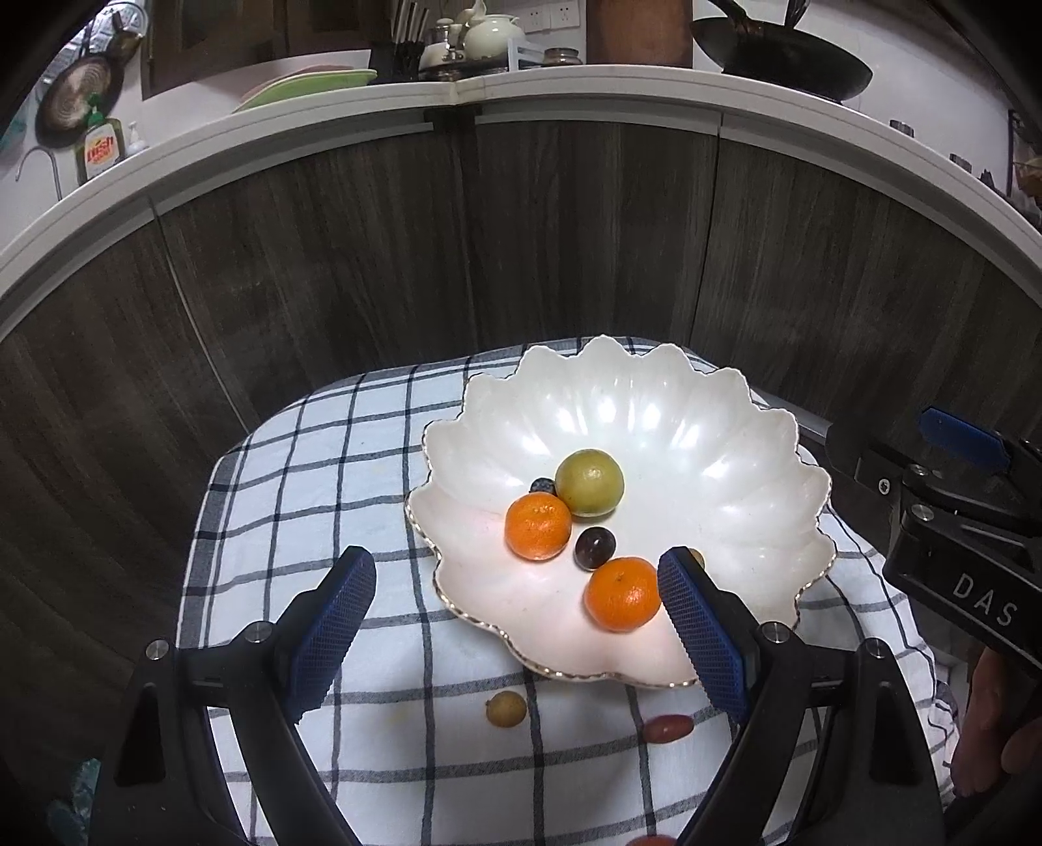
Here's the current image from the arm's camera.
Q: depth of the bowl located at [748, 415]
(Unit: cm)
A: ~29.0 cm.
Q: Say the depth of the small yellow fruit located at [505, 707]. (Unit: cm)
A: ~18.5 cm.
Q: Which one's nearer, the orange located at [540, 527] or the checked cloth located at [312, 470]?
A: The orange.
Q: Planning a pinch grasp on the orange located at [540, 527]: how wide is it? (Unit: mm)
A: ~45 mm.
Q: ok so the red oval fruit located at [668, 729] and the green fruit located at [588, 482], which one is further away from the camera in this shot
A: The green fruit.
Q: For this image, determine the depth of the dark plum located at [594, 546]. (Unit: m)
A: ~0.246 m.
